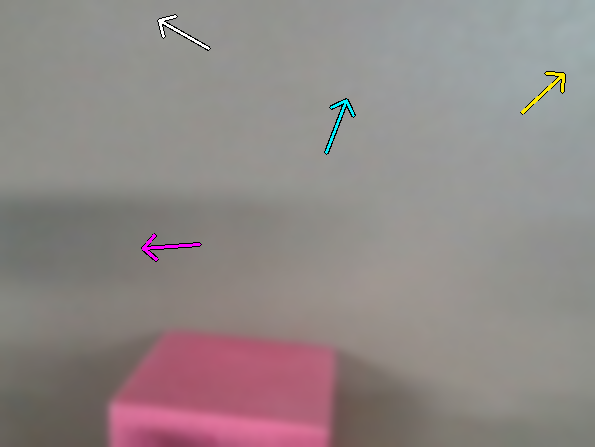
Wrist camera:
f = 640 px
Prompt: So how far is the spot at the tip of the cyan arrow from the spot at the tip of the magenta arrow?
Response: 8.6 centimeters

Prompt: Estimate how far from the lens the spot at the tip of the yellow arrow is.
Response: 19.9 centimeters

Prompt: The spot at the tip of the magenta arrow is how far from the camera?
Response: 22.0 centimeters

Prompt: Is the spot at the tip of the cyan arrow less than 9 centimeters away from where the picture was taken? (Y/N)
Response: N

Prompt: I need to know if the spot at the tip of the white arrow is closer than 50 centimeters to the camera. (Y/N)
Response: Y

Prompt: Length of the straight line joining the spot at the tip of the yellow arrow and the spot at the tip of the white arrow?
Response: 12.9 centimeters

